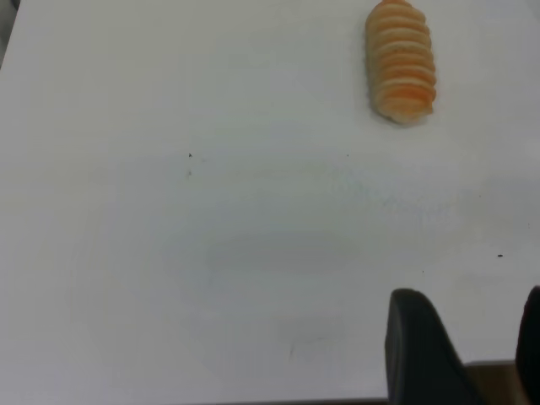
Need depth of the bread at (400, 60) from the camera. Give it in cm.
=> That's 50.2 centimeters.
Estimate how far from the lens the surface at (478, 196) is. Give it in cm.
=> That's 48.3 centimeters.
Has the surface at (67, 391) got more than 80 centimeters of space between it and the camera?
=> No
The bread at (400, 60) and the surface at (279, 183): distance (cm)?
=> It comes to 16.7 centimeters.
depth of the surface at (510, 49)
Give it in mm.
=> That's 560 millimeters.
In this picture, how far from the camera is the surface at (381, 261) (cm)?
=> About 45.6 centimeters from the camera.
